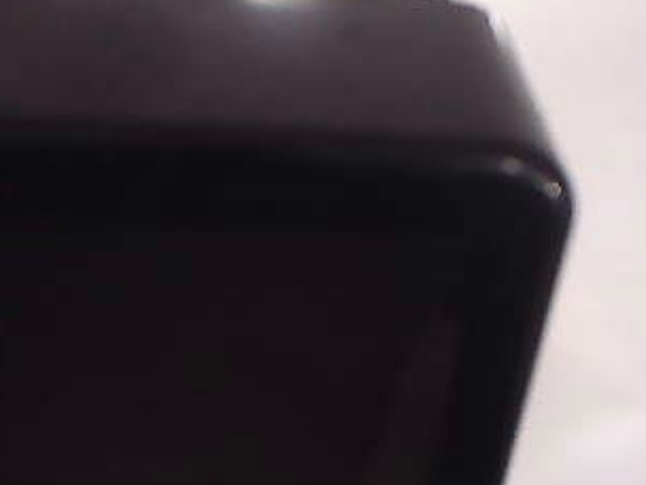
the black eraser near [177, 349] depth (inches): 2.7
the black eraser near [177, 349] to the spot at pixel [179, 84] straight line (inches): 0.7
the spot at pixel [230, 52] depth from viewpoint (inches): 2.6
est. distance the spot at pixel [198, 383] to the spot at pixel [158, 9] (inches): 1.1
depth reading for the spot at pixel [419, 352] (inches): 2.8
